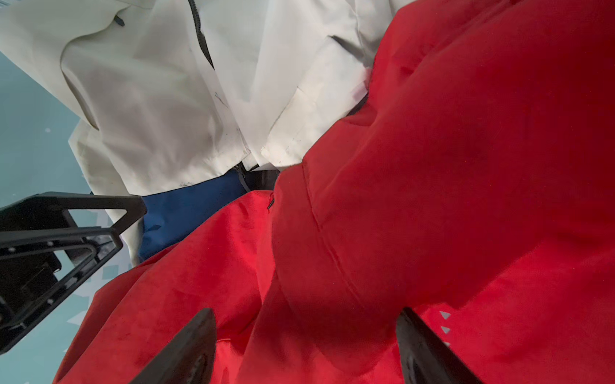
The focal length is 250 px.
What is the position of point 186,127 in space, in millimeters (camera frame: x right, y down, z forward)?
(-159, -80, 320)

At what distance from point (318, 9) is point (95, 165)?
14.27 inches

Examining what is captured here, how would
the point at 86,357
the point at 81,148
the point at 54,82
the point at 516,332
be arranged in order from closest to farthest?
the point at 516,332 → the point at 86,357 → the point at 54,82 → the point at 81,148

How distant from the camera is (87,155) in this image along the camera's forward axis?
35.0 centimetres

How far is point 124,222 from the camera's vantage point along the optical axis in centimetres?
18.7

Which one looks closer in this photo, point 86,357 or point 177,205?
point 86,357

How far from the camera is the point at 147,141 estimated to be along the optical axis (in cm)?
32.1

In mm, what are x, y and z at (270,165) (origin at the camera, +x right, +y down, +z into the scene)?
(-45, -31, 299)

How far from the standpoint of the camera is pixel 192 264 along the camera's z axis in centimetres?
22.4

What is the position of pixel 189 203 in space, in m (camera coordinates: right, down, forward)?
(-0.151, 0.014, 0.312)

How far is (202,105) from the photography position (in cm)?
32.3

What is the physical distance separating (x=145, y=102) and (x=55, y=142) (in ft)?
1.306

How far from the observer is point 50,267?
171 mm

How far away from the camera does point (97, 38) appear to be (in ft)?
0.947

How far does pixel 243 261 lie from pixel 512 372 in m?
0.199

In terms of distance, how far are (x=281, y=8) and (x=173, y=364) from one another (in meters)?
0.261

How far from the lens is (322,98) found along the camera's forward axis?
0.715ft

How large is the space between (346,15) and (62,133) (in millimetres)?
642

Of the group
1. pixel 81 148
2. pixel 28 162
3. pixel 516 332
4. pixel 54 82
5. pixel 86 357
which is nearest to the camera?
pixel 516 332

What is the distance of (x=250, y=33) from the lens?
27.0 cm

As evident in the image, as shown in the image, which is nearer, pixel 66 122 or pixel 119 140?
pixel 119 140

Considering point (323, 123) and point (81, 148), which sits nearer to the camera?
point (323, 123)

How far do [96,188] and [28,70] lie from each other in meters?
0.145
